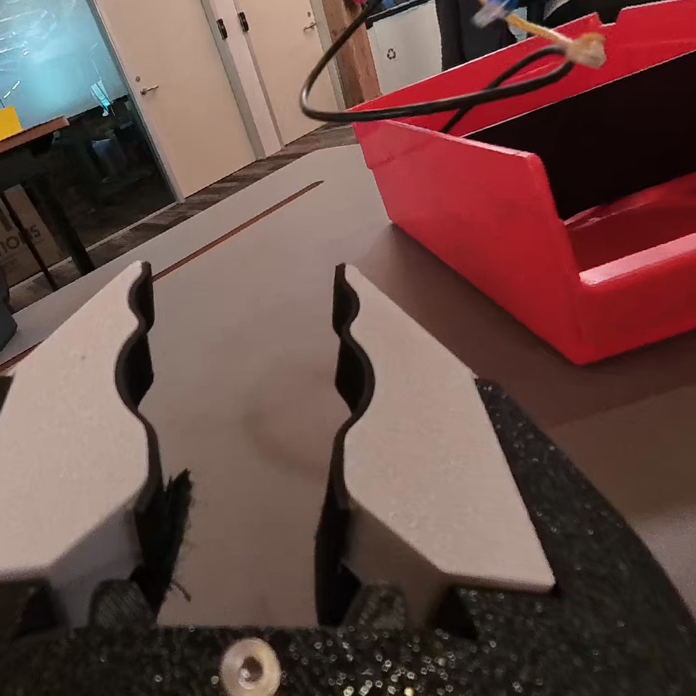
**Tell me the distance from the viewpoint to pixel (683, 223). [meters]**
0.332 m

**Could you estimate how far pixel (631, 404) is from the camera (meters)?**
0.232 m

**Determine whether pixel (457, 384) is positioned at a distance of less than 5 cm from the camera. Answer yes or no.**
no

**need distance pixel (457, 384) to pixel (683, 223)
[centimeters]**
29.7 cm

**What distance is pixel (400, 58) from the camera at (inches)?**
170.3 in

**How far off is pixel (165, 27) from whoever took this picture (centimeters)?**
371.3 cm

